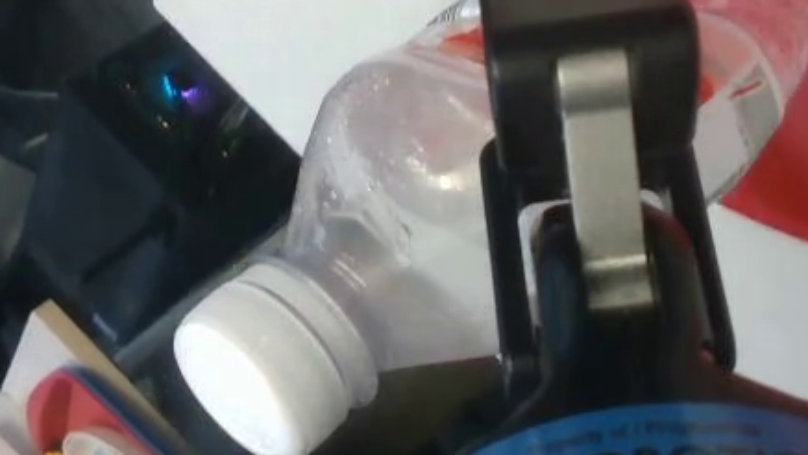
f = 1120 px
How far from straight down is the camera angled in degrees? ~56 deg
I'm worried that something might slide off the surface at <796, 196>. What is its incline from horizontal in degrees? ~60 deg
